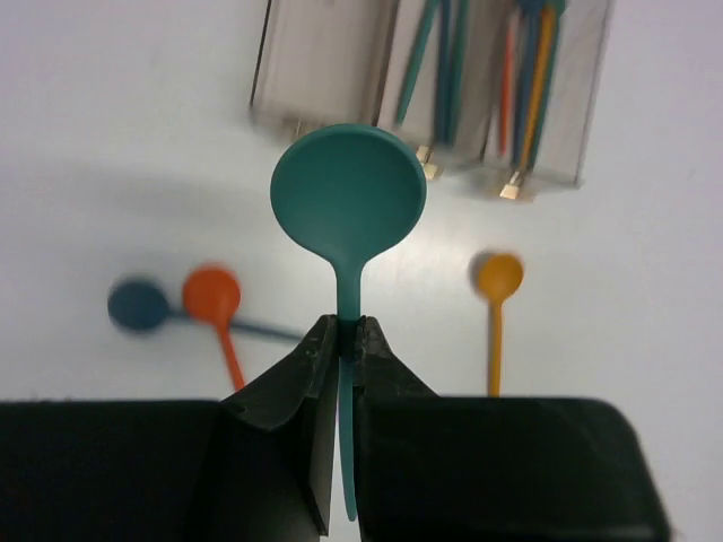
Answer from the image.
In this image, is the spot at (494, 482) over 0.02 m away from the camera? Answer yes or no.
Yes.

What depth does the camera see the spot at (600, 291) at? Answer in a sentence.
The camera is 0.405 m from the spot at (600, 291).

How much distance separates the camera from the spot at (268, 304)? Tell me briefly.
0.342 m, roughly.

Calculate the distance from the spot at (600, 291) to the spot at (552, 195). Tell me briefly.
approx 0.101 m

